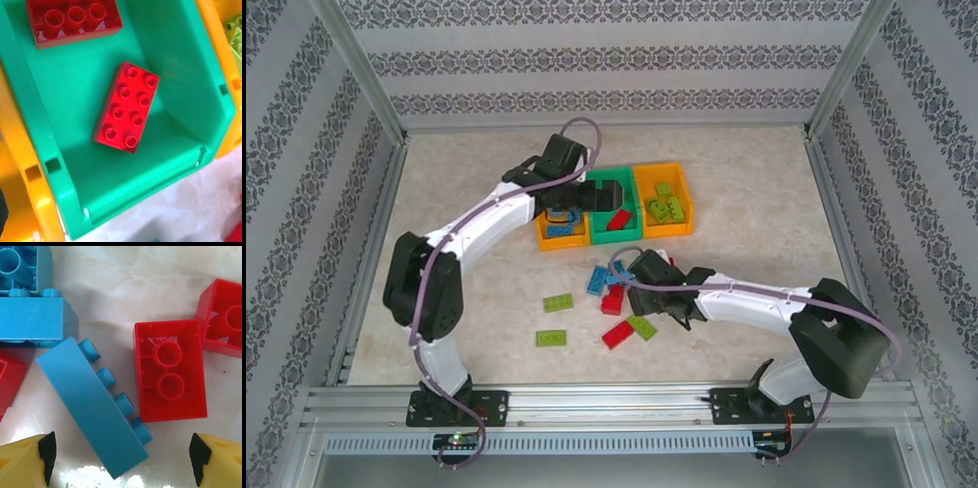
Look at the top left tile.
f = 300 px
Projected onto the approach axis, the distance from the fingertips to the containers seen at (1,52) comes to 6.6 centimeters.
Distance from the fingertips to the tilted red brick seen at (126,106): 13.3 centimeters.
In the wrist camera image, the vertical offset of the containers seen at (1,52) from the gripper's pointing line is 2.7 centimeters up.
